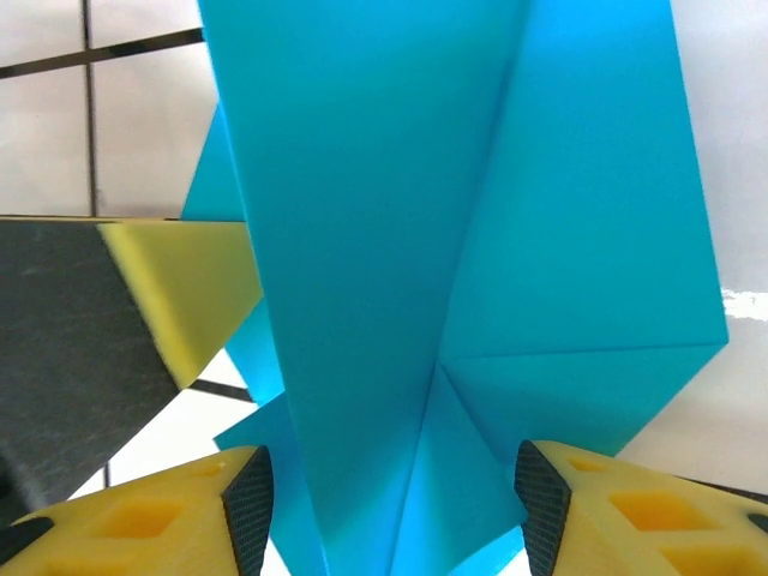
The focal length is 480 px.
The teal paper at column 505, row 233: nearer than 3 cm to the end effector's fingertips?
No
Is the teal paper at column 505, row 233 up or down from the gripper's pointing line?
Up
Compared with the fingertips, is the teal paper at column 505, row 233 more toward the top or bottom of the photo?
Top
